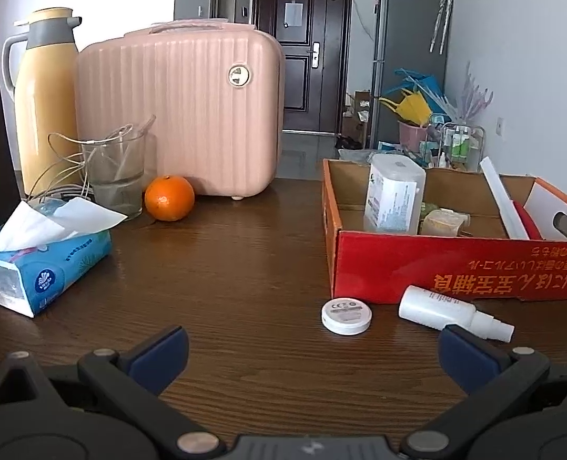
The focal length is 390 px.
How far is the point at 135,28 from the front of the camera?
2.441 m

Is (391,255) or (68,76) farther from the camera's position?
(68,76)

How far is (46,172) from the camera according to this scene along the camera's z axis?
0.553m

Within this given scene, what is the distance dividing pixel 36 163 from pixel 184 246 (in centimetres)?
34.4

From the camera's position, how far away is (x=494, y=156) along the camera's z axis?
5.833ft

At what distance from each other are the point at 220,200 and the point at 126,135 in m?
0.163

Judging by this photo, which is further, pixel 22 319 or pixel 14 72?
pixel 14 72

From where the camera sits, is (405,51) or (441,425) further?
(405,51)

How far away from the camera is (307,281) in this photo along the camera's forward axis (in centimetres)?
37.6

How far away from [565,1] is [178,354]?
164.3 cm

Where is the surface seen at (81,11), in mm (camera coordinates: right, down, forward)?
(-1596, -1679, 2411)

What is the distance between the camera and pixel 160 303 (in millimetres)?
336

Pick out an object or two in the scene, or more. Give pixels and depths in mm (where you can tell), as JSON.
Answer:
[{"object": "glass cup", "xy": [114, 176]}, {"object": "white rectangular container", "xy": [393, 196], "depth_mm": 346}, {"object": "blue tissue pack", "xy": [36, 260], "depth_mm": 299}, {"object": "yellow thermos", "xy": [41, 92], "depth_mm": 510}, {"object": "pink suitcase", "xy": [180, 108], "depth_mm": 498}]

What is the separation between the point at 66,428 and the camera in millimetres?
58

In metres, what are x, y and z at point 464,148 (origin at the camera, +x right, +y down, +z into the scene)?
(0.921, -0.423, 1.835)

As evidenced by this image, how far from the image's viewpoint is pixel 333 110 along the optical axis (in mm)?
4664

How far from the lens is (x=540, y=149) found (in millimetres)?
1305

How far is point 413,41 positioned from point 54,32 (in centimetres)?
281.0
